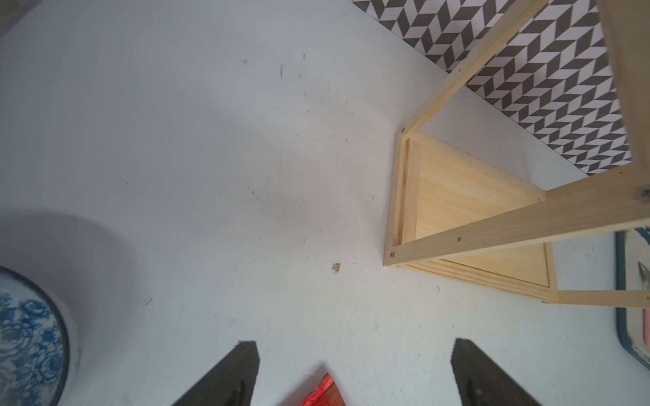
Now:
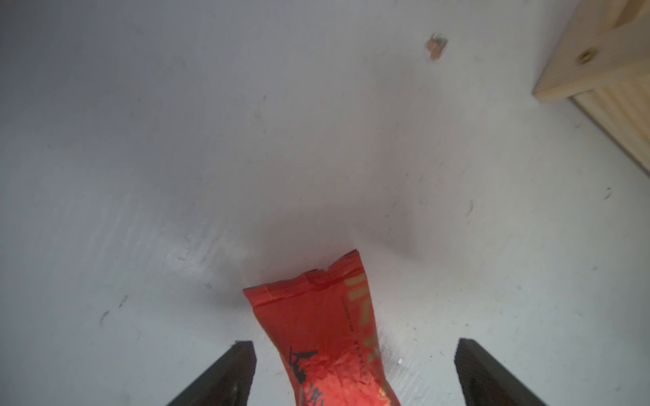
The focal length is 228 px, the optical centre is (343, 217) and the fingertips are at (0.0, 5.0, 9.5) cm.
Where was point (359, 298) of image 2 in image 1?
[334, 399]
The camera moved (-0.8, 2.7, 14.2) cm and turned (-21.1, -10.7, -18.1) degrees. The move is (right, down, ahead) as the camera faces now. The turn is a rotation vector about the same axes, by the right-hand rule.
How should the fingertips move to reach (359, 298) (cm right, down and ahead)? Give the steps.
Match in image 1: (334, 399)
Lens distortion: small, but non-square pixels can throw off triangulation
Estimated depth ≈ 11.3 cm
Right of the camera ≈ 0.7 cm
Down from the camera ≈ 3.7 cm
Offset = (right, down, depth) − fingertips = (0.7, 3.7, 11.3) − (0.0, 5.0, 9.5) = (0.7, -1.3, 1.8) cm
Between the fingers? no
